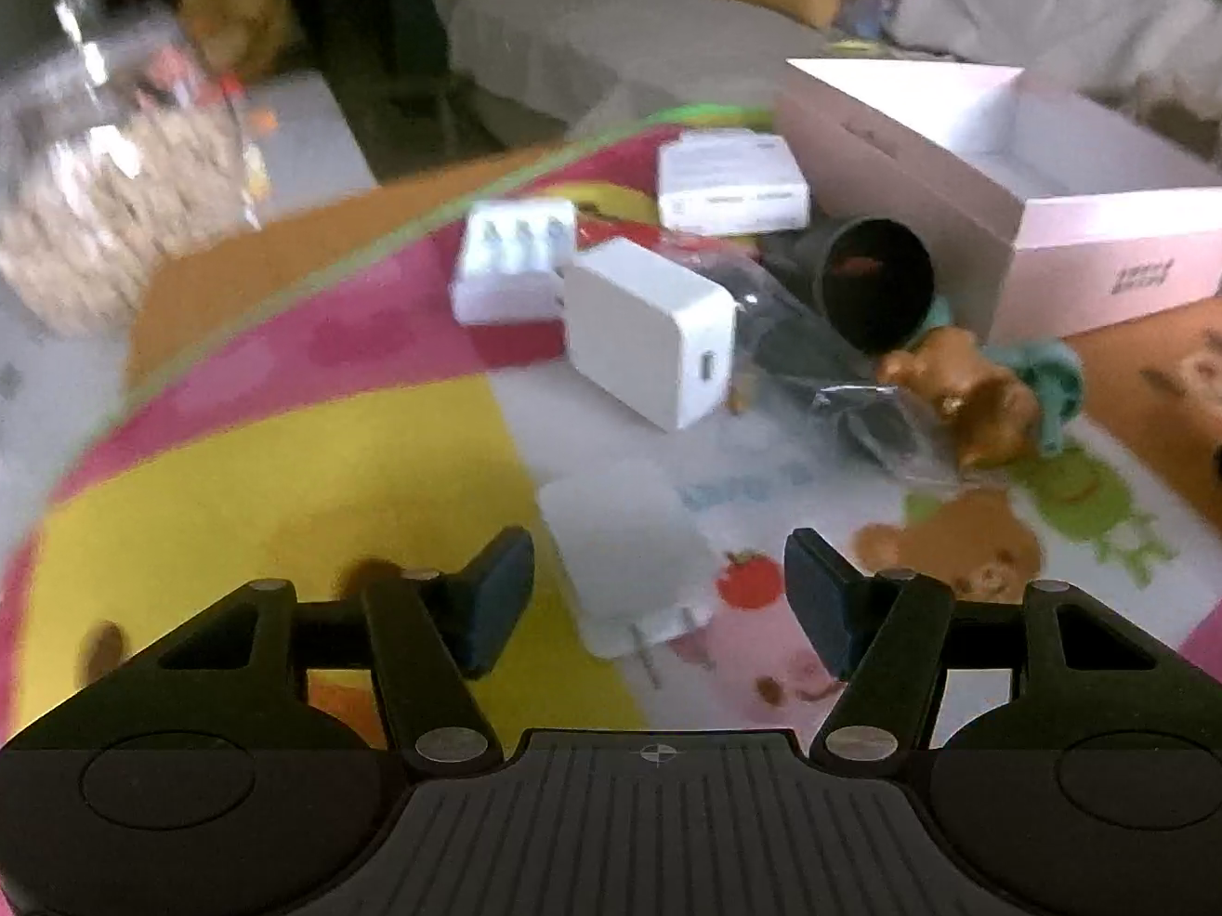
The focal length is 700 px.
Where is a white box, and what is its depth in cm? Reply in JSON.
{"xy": [650, 329], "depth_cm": 20.2}
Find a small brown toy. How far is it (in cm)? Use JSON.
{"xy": [991, 412], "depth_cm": 19.0}
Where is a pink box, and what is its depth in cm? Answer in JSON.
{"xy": [1058, 220], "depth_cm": 22.1}
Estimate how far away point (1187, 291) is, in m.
0.28
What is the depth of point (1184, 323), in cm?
27.5
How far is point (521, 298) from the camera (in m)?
0.26
